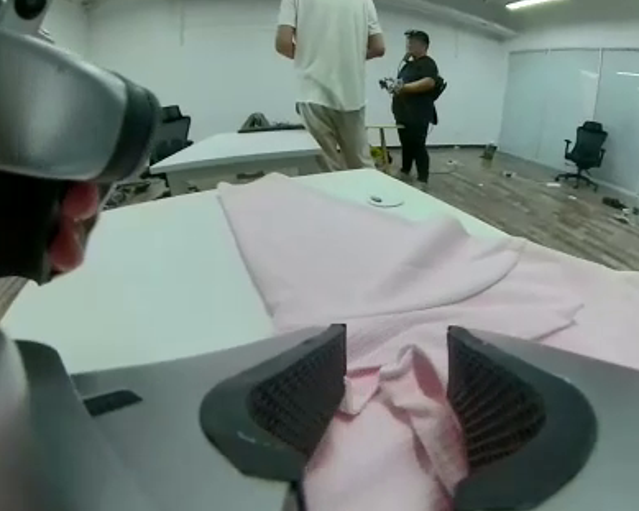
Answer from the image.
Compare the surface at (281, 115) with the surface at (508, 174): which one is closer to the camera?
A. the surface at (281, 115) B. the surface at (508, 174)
B.
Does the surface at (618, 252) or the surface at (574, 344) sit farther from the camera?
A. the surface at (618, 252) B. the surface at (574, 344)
A.
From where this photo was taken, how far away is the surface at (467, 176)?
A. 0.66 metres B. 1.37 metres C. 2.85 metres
C.
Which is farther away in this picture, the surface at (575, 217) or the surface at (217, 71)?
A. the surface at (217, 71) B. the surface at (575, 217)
A.
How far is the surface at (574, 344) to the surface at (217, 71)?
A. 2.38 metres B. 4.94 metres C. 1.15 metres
B.
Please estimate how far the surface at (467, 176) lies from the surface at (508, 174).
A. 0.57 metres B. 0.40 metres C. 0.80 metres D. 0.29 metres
C.
